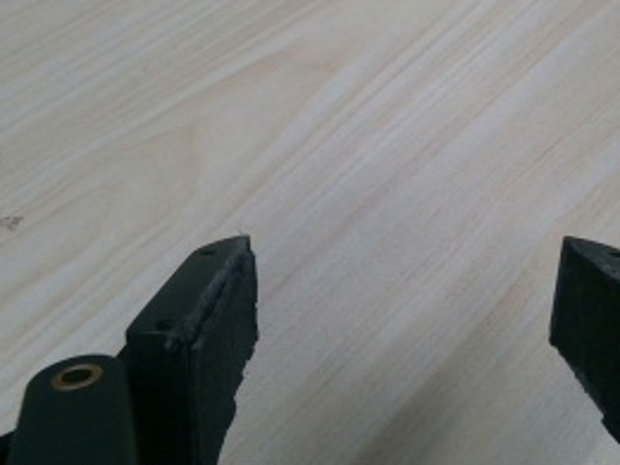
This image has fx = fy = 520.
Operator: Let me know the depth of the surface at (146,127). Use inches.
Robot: 7.0
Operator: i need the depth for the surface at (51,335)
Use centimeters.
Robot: 14.7
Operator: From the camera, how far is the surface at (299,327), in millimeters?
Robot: 141
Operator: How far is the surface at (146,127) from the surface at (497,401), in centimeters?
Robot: 13.7
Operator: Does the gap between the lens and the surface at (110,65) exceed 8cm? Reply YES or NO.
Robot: YES
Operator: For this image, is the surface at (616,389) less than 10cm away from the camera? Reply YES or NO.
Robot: YES
